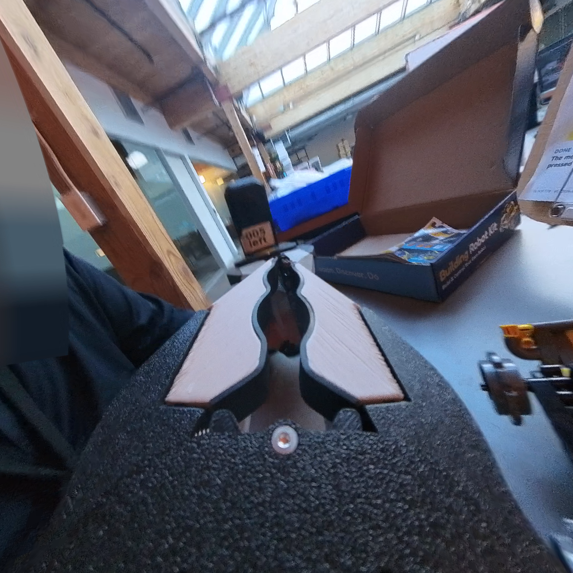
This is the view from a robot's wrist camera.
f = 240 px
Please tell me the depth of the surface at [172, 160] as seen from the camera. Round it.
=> Around 450 centimetres.
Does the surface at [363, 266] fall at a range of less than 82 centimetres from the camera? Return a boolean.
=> True
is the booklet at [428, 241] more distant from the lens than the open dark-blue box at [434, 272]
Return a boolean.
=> True
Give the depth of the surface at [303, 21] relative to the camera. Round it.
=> Somewhere near 406 centimetres.
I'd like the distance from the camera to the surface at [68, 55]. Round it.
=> Its depth is about 286 centimetres.
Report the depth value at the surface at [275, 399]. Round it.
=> I'd estimate 27 centimetres.
